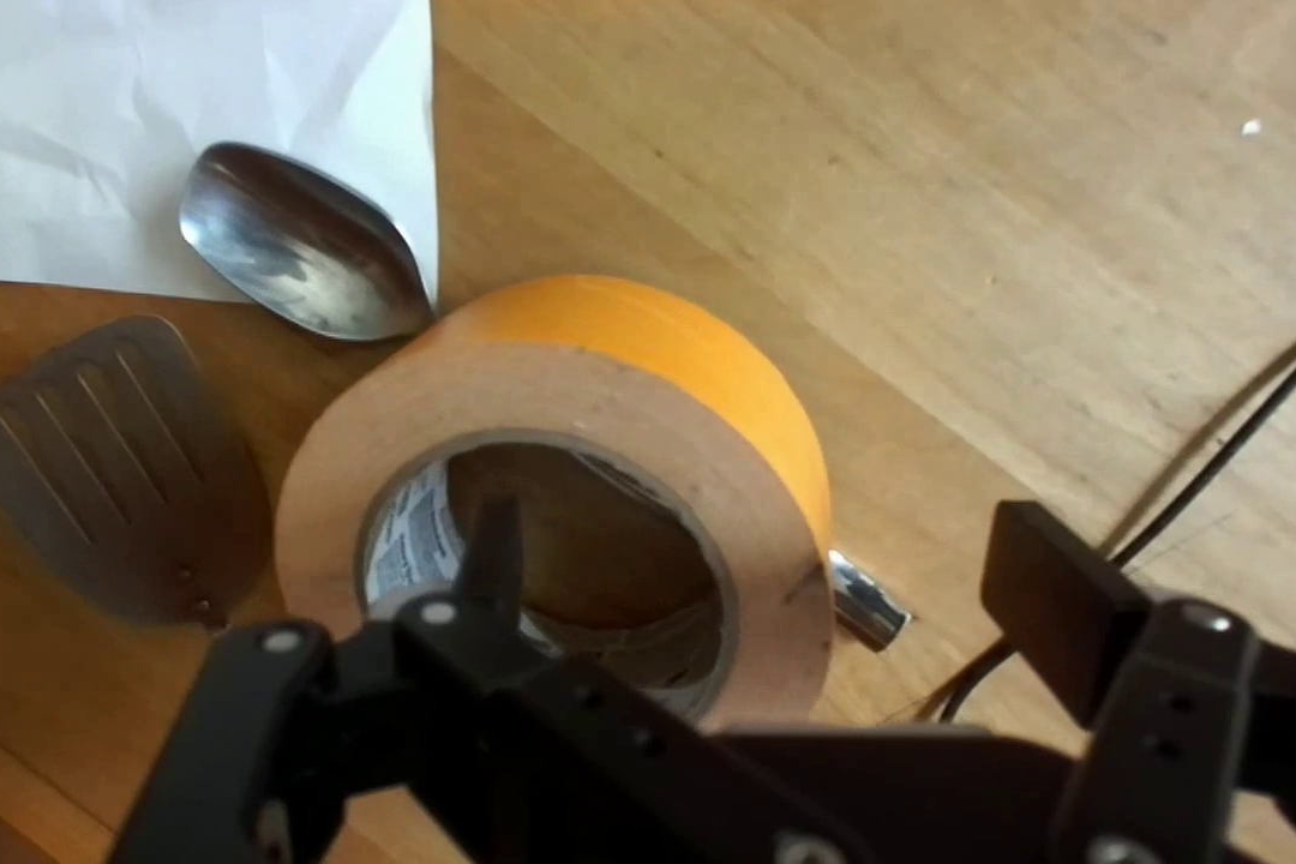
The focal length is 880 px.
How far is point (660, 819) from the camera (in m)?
0.074
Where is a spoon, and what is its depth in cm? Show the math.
Position in the image: (304, 245)
Opposite edges: (274, 313), (344, 184)
Size in pixels = √((344 − 274)² + (313 − 184)²) = 147 px
Physical size ≈ 3.7 cm
Distance = focal length × physical size / size in pixels = 880 × 3.7 / 147 = 22.1 cm
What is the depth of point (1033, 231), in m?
0.194
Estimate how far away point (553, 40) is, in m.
0.206
